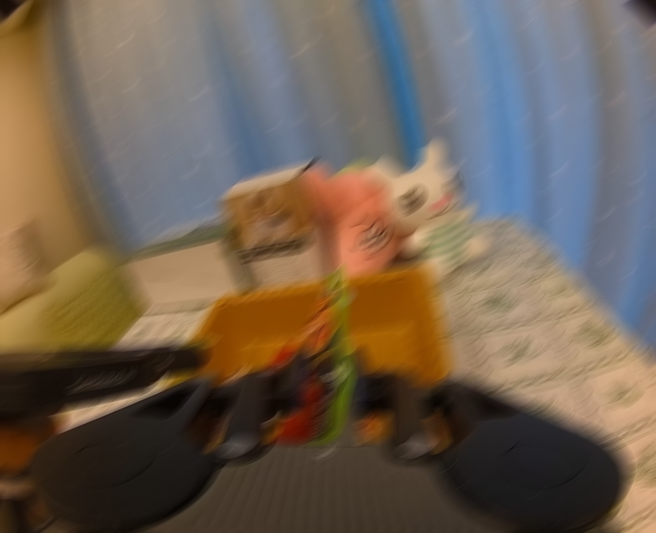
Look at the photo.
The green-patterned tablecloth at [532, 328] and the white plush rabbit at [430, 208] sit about 20.5 cm from each other.
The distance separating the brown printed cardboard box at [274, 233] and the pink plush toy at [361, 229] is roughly 13.4 cm.
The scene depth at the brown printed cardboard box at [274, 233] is 47.2 cm.
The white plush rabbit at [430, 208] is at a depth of 39.0 cm.
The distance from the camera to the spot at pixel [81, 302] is 93.8 cm.
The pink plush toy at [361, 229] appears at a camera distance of 45.3 cm.
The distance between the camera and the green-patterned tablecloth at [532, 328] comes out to 29.4 cm.
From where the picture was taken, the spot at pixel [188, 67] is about 63.1 cm away.
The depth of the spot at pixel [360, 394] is 9.2 cm.
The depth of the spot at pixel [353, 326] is 36.6 cm.
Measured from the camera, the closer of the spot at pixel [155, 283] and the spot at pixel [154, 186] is the spot at pixel [155, 283].
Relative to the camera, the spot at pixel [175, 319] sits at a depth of 52.9 cm.
